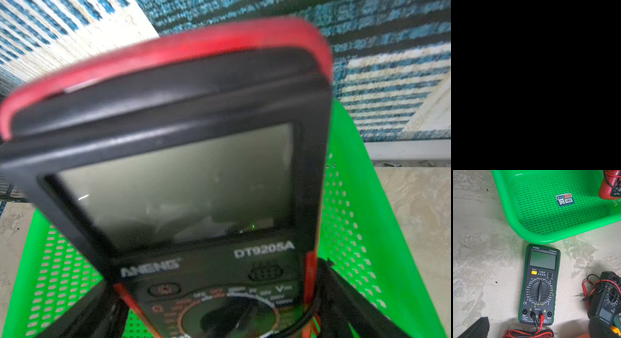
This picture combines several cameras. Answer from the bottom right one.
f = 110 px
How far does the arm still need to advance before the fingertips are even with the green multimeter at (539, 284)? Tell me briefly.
About 5.1 in along the axis.

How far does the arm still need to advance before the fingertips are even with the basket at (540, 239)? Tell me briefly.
About 4.7 in along the axis.

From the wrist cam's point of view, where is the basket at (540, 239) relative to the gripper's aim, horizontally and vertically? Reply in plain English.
0.0 in to the left and 1.5 in up in the gripper frame.

